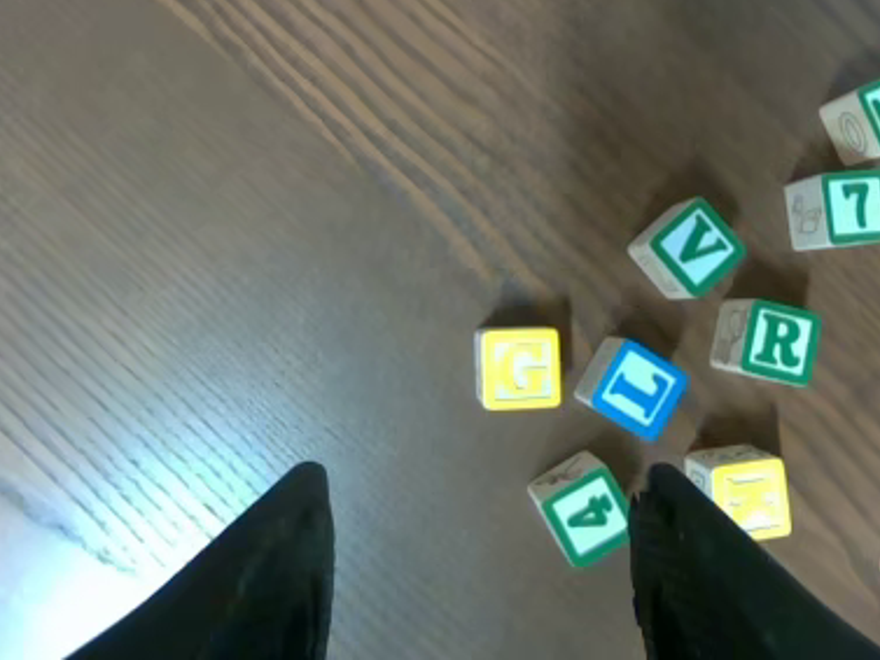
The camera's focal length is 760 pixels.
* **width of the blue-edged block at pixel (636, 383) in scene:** 3.6 centimeters
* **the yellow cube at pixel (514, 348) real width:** 3.2 centimeters
